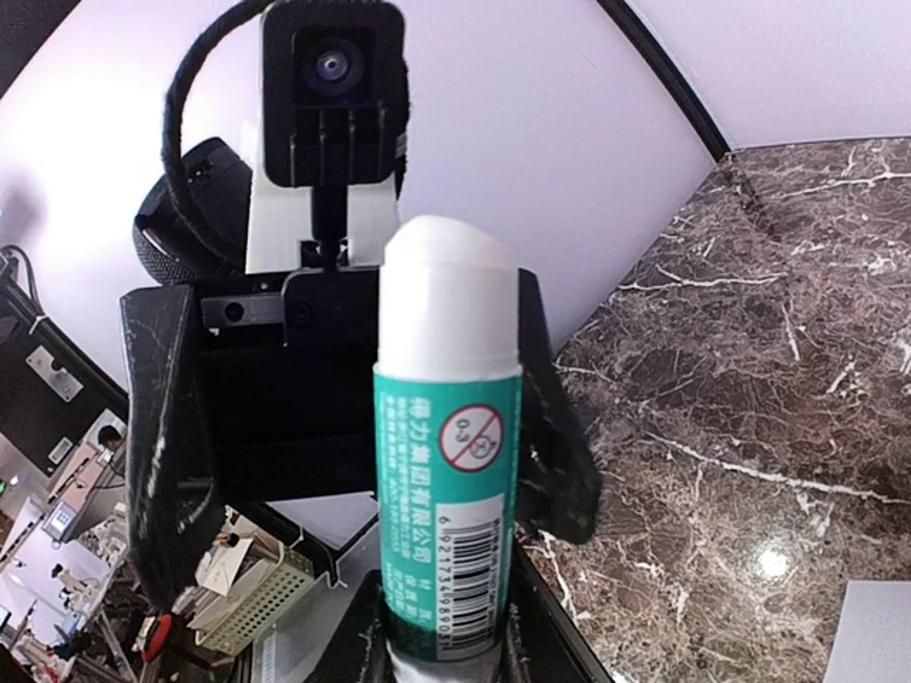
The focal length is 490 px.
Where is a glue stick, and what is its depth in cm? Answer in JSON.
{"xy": [447, 366], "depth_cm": 6.5}
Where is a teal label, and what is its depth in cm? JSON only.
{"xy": [447, 437], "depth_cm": 6.6}
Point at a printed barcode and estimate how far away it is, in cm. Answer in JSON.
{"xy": [470, 530], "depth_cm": 6.8}
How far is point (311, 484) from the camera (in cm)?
14.3
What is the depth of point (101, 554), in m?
3.028
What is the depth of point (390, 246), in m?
0.071
